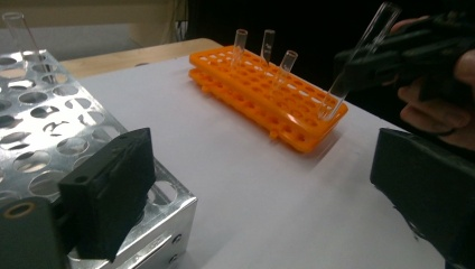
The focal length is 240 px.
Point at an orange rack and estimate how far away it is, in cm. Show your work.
Position in the image: (281, 103)
Edge pixels: (189, 57), (329, 130)
Size in pixels = √((329 - 189)² + (130 - 57)²) = 158 px
Actual size ≈ 23.9 cm
Depth = focal length · actual size / size in pixels = 240 · 23.9 / 158 = 36.3 cm
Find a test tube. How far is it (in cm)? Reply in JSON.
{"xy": [378, 28], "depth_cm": 17.6}
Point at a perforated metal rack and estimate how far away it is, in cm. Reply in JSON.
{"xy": [58, 126], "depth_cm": 17.9}
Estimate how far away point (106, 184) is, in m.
0.064
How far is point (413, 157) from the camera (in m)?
0.082
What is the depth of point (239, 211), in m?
0.244
